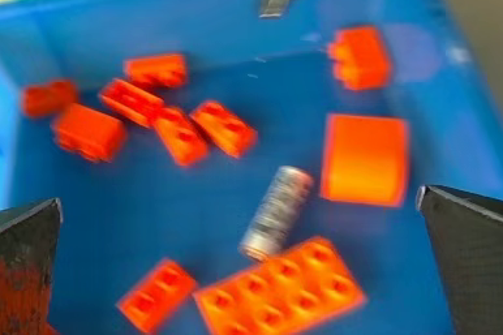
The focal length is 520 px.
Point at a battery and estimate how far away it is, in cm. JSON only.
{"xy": [278, 213], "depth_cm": 22.1}
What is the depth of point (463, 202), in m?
0.09
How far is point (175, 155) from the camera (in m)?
0.25
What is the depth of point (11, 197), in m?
0.25
